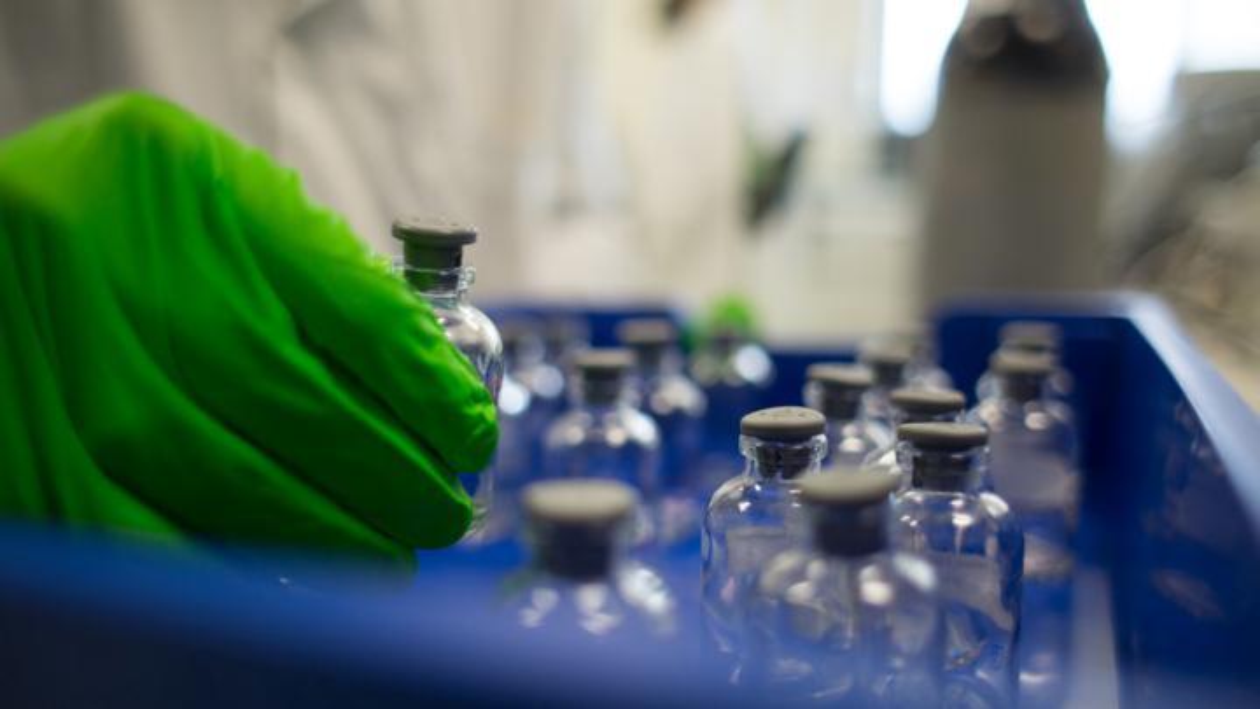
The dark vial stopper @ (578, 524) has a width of 1.9 cm.
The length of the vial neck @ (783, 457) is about 1.7 cm.
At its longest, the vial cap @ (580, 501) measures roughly 2.1 cm.
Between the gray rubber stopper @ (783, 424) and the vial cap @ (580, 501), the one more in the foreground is the vial cap.
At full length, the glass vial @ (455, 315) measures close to 7.4 cm.
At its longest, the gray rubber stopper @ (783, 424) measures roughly 1.9 cm.
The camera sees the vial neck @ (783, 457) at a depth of 35.6 cm.
